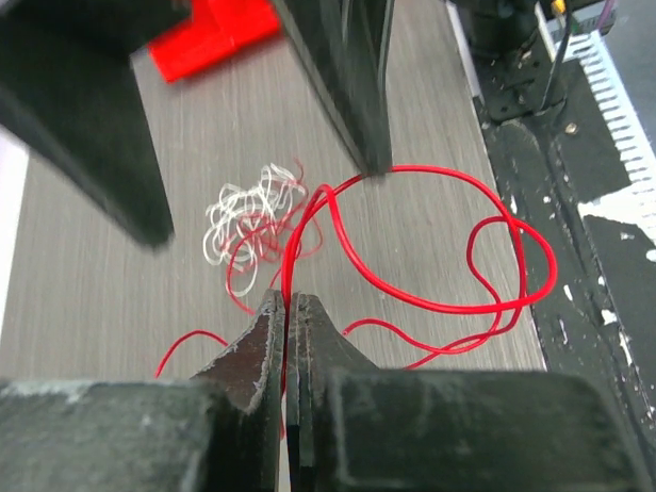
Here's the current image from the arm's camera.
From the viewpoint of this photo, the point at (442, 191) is 477 mm away.
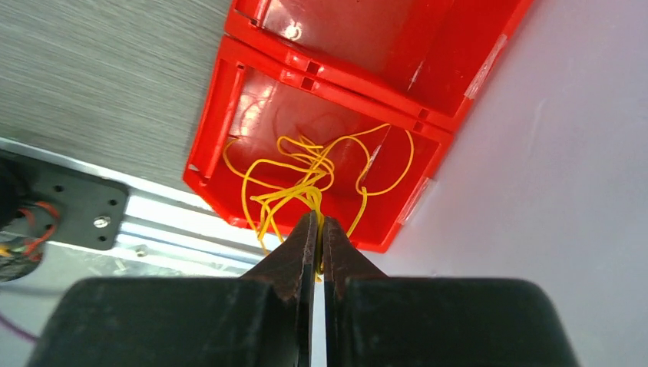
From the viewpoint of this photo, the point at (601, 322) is 147 mm away.
